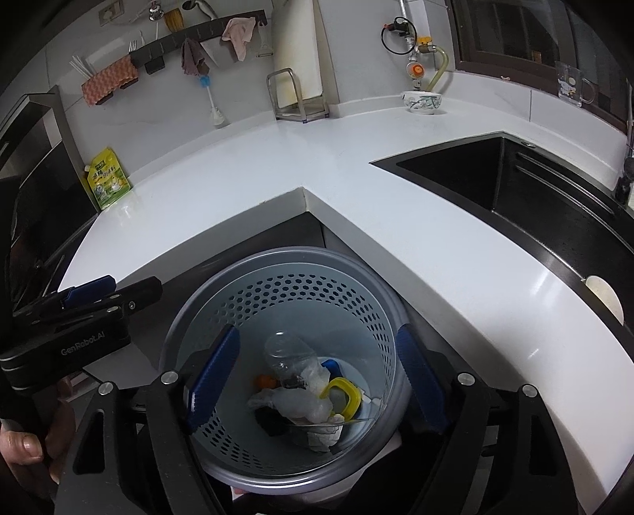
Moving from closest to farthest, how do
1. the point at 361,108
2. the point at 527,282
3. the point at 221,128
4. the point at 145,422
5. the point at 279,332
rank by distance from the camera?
the point at 145,422
the point at 527,282
the point at 279,332
the point at 361,108
the point at 221,128

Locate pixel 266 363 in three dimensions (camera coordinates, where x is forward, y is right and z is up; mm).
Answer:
(405, -92, -167)

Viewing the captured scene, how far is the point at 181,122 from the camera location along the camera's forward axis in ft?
1.884

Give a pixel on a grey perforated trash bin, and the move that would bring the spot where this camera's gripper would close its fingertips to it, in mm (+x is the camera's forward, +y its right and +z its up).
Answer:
(300, 293), offset (212, -26, 4)

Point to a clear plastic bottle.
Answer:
(287, 354)

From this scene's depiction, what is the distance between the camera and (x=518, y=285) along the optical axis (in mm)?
128

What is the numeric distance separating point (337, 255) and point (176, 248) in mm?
184

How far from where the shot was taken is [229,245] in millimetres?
278

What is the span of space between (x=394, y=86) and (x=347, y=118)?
23.0 cm

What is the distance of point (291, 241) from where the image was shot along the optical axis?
0.328 m

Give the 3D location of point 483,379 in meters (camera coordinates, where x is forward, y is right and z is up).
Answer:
(0.124, 0.111, -0.073)

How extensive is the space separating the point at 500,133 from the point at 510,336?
0.547 m

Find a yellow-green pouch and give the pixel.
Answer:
[108, 184]

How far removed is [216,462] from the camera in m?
0.147

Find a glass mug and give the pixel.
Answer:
[572,85]

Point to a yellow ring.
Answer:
(342, 396)

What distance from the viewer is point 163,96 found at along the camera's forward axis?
489 millimetres

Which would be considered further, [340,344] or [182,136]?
[182,136]

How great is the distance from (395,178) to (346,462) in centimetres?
28.1

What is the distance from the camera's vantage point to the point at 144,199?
430 mm

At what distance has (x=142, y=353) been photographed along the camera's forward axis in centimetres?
30.3

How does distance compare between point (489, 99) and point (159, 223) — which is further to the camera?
point (489, 99)

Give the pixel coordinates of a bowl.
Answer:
(422, 102)
